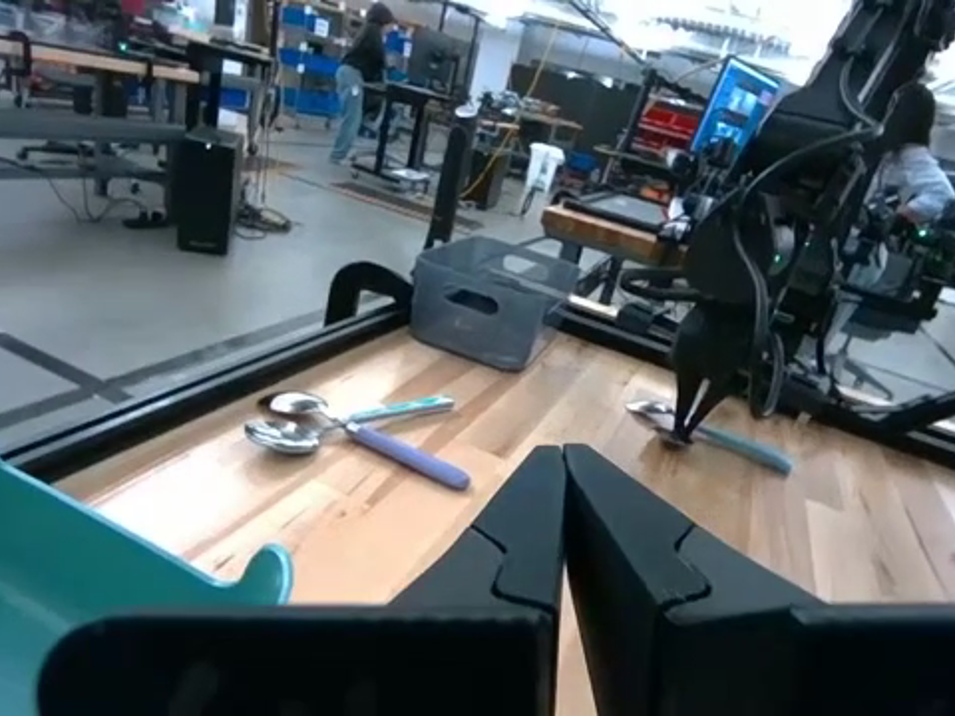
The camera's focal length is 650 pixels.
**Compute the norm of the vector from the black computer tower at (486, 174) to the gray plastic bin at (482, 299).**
approx. 412.1 centimeters

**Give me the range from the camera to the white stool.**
approx. 430.2 centimeters

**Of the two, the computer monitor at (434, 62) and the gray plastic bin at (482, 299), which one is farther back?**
the computer monitor

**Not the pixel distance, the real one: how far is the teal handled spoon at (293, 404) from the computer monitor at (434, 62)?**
approx. 482.6 centimeters

